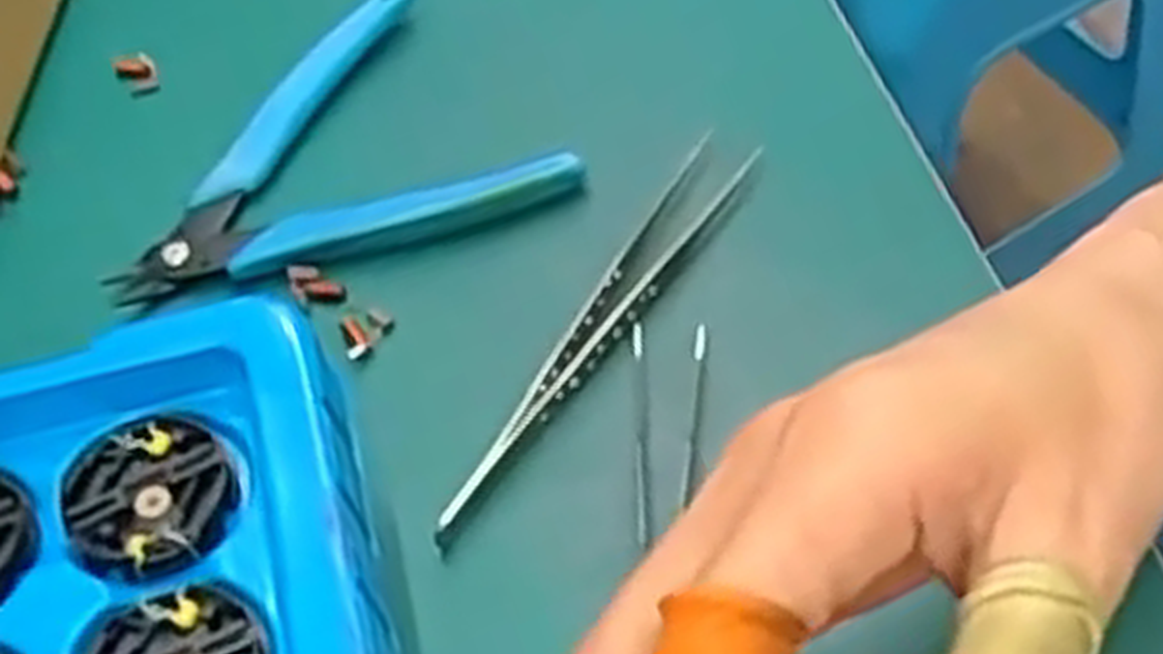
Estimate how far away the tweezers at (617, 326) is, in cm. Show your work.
Opposite edges: (754, 152), (434, 540)
Physical size across the line of sight ≈ 12.2 cm
Apparent size = sqrt((754 - 434)^2 + (540 - 152)^2) = 503 px
Focal length ≈ 1500 px
Distance from the camera = focal length * physical size / apparent size = 1500 * 12.2 / 503 = 36.4 cm
